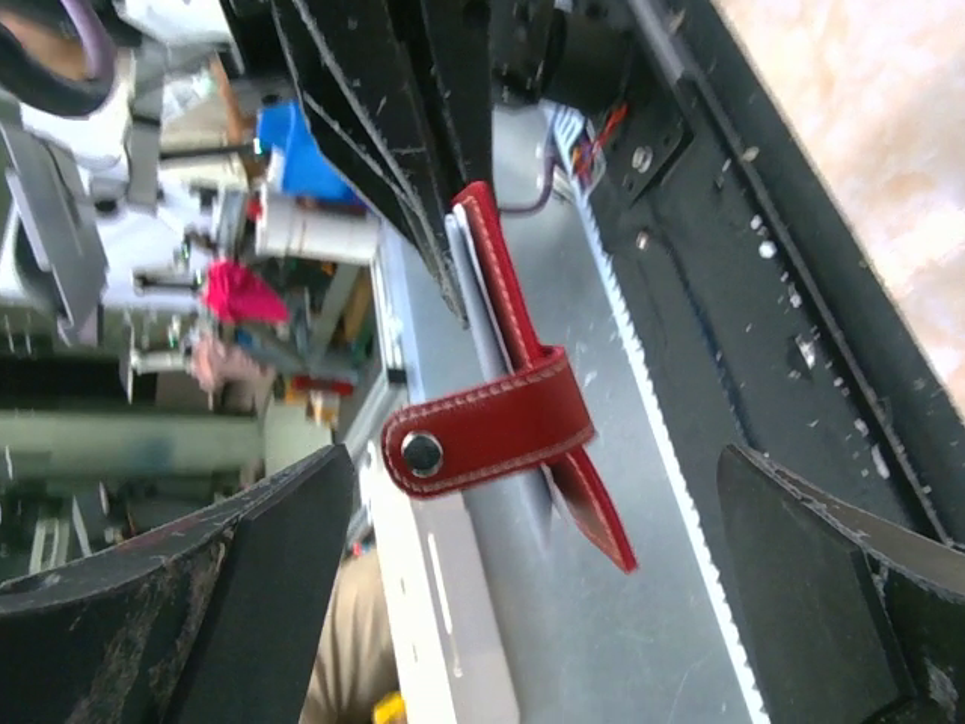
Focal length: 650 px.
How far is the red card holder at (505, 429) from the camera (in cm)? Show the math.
True size ≈ 4.4 cm
Edges: (382, 441), (572, 369)
Size in the image = √((572 - 382)² + (441 - 369)²) = 203 px
Depth = focal length × true size / size in the image = 650 × 4.4 / 203 = 14.1 cm
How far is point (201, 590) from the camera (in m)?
0.08
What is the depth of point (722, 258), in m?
0.38
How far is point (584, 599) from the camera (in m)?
0.46
